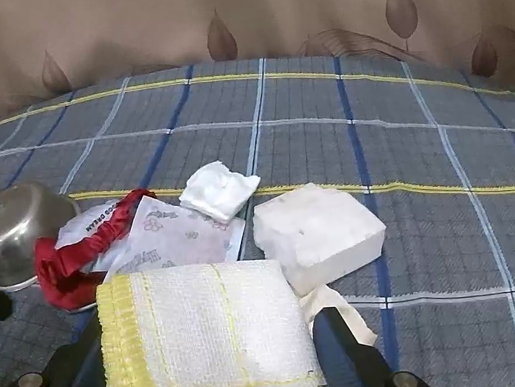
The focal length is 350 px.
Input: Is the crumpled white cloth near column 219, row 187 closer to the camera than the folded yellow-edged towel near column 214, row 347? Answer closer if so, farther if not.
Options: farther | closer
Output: farther
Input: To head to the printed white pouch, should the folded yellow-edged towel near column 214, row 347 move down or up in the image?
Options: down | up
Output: up
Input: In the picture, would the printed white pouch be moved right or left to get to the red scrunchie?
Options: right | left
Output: left
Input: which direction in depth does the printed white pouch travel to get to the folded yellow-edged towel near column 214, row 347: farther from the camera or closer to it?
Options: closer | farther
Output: closer
